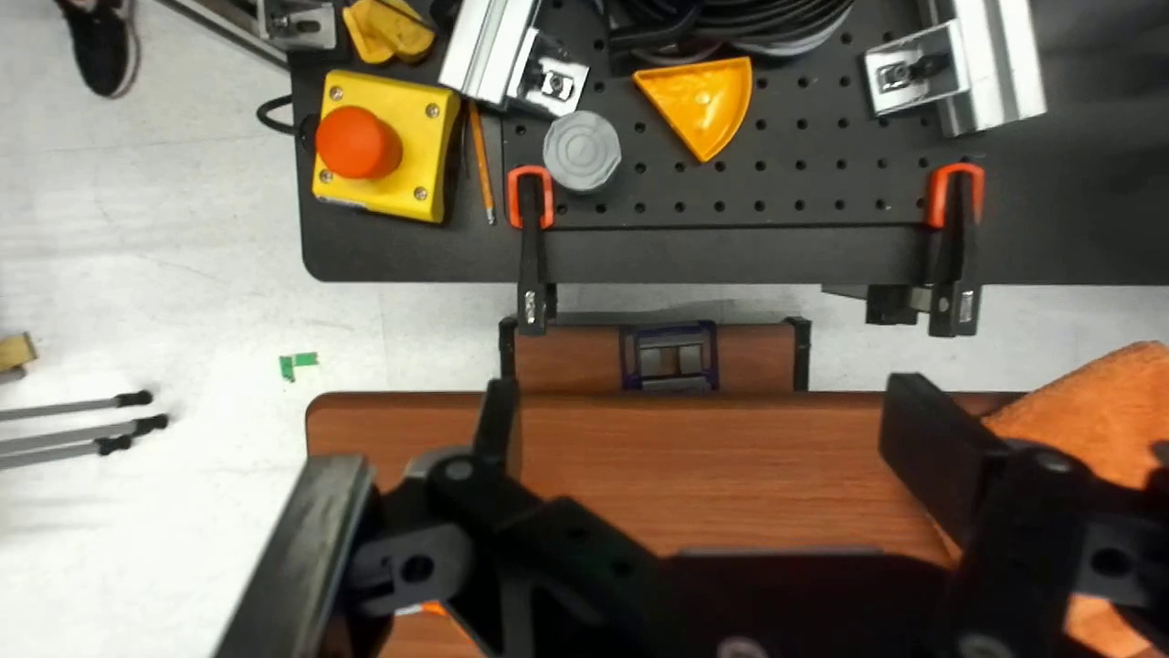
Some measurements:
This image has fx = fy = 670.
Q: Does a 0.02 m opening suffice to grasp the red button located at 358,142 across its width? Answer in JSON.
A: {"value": false}
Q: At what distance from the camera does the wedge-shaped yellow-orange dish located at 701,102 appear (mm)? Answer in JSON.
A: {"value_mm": 416}
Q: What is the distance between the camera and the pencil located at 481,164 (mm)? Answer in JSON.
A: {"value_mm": 432}
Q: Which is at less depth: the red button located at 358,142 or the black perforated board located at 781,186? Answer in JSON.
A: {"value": "red button"}
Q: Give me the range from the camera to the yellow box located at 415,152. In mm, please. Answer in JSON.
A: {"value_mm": 384}
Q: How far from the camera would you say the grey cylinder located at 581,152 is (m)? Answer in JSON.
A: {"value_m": 0.370}
